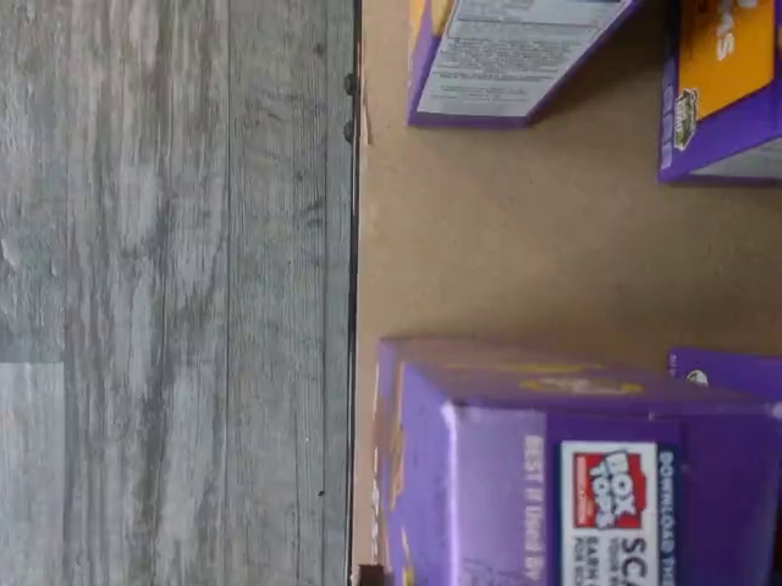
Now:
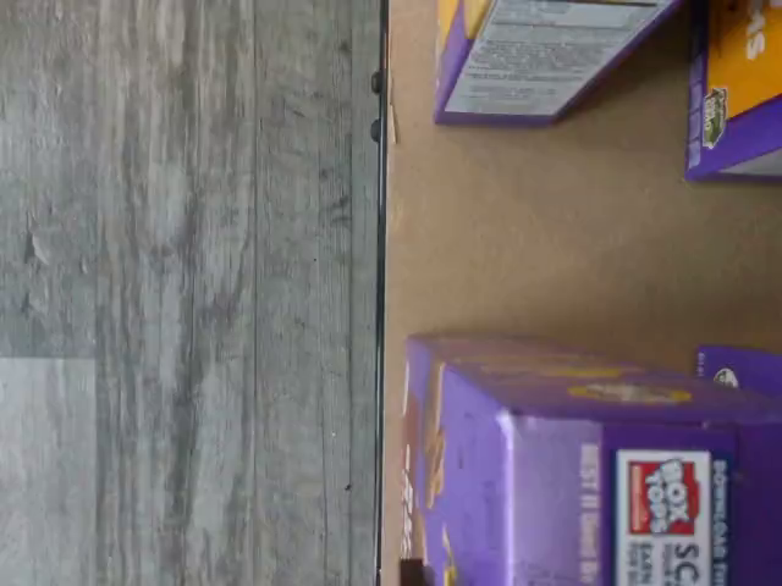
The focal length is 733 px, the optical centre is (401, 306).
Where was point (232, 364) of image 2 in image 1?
[204, 368]
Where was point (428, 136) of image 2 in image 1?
[401, 137]
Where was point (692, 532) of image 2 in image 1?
[639, 526]
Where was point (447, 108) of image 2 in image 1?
[419, 108]
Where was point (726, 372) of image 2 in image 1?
[697, 374]
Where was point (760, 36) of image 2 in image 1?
[730, 36]
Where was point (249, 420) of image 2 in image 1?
[222, 425]
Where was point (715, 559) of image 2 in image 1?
[663, 554]
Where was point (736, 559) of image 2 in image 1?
[684, 553]
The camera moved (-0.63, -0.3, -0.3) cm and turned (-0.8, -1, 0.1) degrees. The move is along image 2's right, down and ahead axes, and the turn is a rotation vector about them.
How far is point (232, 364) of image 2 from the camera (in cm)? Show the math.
Match in image 1: (204, 368)
Lens distortion: small
Without the rotation = (204, 368) rotated by (0.8, 1, -0.1) degrees = (218, 358)
Parallax in x = 218 - 232 = -14 px
Pixels from centre = 218 - 401 = -183 px
Depth = (focal length × move right - pixels from centre × move ahead) / parallax = (733 × (-0.63) - (-183) × (-0.3)) / (-14) = (-461.79 - 54.9) / (-14) = -516.69 / (-14) = 36.9 cm
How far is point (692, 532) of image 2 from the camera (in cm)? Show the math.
Match in image 1: (639, 526)
Lens distortion: small
Without the rotation = (639, 526) rotated by (0.8, 1, -0.1) degrees = (653, 516)
Parallax in x = 653 - 692 = -39 px
Pixels from centre = 653 - 401 = 252 px
Depth = (focal length × move right - pixels from centre × move ahead) / parallax = (733 × (-0.63) - 252 × (-0.3)) / (-39) = (-461.79 - (-75.6)) / (-39) = -386.19 / (-39) = 9.9 cm
